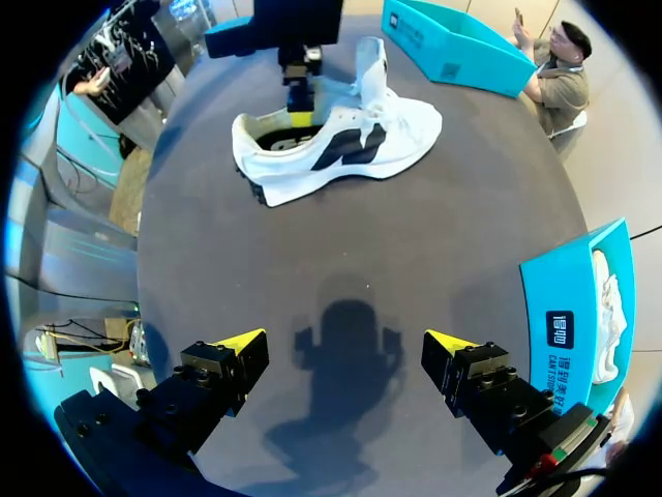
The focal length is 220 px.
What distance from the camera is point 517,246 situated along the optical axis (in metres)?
0.267

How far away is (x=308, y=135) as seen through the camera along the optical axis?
24.7cm

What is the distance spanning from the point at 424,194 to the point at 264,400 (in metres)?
0.359

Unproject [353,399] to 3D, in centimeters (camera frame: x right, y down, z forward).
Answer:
(1.0, 18.3, 23.2)

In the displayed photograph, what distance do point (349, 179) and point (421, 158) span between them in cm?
11.8

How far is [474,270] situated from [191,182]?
0.465m

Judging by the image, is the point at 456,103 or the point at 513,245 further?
the point at 456,103

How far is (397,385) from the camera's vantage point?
0.771 ft

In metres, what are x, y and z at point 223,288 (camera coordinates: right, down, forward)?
(-0.164, 0.045, 0.259)

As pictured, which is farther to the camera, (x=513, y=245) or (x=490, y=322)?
(x=513, y=245)

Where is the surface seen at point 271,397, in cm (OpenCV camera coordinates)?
(-9.8, 18.8, 23.2)

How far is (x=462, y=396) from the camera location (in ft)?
0.203

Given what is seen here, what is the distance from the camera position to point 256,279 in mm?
261

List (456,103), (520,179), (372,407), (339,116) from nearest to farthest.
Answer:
(339,116), (372,407), (520,179), (456,103)

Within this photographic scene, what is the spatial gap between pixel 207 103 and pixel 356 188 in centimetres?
42.5

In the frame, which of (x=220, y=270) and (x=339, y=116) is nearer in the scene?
(x=339, y=116)

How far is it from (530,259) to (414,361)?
25.2 cm

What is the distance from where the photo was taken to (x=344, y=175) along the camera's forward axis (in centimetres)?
28.7

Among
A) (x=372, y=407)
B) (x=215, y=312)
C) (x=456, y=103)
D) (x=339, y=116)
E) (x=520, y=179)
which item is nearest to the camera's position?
(x=339, y=116)

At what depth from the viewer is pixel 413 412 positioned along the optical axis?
0.742 ft

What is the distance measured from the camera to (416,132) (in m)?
0.246

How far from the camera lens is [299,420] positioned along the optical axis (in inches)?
8.87

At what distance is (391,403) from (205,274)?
307mm
